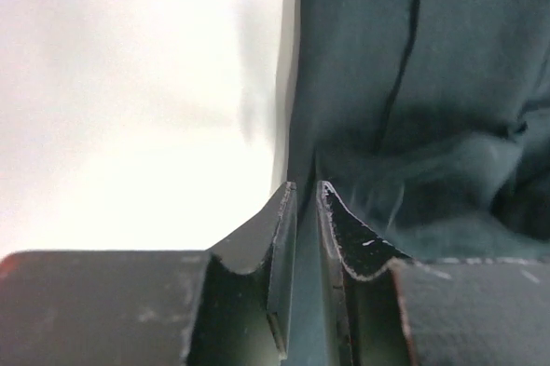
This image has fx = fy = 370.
The approach-axis offset between the TCP and the black cloth at pixel (444, 111) is 8 cm.
The black cloth at pixel (444, 111) is positioned to the gripper's right.
